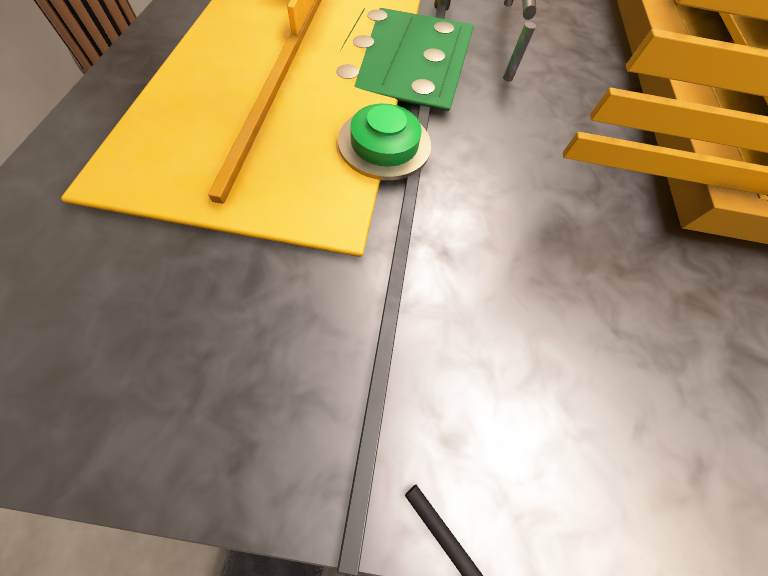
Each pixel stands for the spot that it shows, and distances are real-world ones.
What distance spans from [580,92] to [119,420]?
35.80 inches

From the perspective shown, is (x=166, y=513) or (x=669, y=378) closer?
(x=166, y=513)

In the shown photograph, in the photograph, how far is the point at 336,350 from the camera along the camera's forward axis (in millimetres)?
391

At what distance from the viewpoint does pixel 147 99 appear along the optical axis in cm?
52.7

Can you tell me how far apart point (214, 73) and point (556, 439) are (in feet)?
2.508

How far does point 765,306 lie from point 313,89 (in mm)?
779

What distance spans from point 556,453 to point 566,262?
0.258 m

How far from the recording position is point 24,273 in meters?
0.401

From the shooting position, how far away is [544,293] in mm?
447

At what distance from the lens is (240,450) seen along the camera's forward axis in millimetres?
339

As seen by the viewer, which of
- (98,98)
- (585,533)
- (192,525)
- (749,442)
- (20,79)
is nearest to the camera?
(192,525)

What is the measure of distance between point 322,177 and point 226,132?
17.6 cm

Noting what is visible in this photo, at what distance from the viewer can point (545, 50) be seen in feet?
2.293

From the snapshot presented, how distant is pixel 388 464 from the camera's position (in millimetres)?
344

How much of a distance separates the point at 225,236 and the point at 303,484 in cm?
32.5

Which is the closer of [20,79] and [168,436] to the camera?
[168,436]

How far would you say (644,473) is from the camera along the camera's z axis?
360 millimetres

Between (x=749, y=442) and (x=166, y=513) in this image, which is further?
(x=749, y=442)

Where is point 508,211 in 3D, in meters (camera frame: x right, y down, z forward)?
(0.194, -0.119, 0.503)

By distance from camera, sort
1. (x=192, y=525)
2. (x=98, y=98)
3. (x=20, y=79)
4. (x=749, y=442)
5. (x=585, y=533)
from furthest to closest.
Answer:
(x=20, y=79) > (x=98, y=98) > (x=749, y=442) > (x=585, y=533) > (x=192, y=525)

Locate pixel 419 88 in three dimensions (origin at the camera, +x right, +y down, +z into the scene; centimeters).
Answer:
(6.4, -35.7, 57.8)

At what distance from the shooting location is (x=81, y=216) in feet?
1.446

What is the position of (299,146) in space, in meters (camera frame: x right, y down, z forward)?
(-0.133, -0.223, 0.510)
